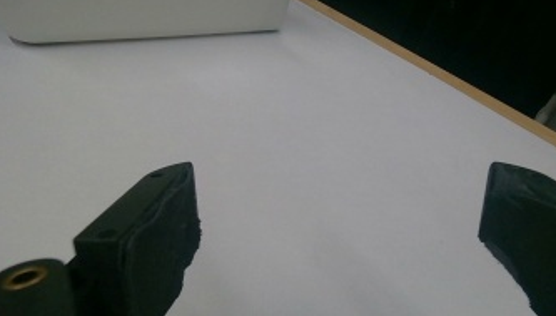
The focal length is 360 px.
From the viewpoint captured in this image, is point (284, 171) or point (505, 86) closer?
point (284, 171)

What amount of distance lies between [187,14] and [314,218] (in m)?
0.240

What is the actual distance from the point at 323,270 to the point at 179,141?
12.5 centimetres

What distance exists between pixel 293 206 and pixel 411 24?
1.491m

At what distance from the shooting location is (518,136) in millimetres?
350

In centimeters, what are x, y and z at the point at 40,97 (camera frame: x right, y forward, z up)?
(-15.5, 25.1, 4.0)

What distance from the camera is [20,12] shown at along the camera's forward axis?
278 mm

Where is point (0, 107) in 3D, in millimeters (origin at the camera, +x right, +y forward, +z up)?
(-169, 236, 31)

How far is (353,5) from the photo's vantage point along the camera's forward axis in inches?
60.70

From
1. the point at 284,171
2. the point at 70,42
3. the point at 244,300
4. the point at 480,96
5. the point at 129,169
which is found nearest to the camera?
the point at 244,300

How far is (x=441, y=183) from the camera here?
10.43 inches

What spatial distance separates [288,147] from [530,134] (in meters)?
0.274

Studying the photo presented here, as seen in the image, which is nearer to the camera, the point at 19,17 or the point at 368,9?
the point at 19,17

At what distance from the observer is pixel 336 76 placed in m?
0.370

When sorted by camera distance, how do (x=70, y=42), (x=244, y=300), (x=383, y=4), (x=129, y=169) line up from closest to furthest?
(x=244, y=300)
(x=129, y=169)
(x=70, y=42)
(x=383, y=4)

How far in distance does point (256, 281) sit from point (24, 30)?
261mm

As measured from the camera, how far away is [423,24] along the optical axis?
4.748 ft

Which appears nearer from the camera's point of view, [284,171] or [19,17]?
[284,171]

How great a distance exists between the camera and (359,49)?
1.454 feet

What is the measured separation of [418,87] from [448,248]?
22.7 cm

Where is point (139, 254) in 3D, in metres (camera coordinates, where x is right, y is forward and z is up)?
(-0.025, 0.068, -0.018)

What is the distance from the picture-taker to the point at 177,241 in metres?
0.084

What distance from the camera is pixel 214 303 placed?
16.4 cm
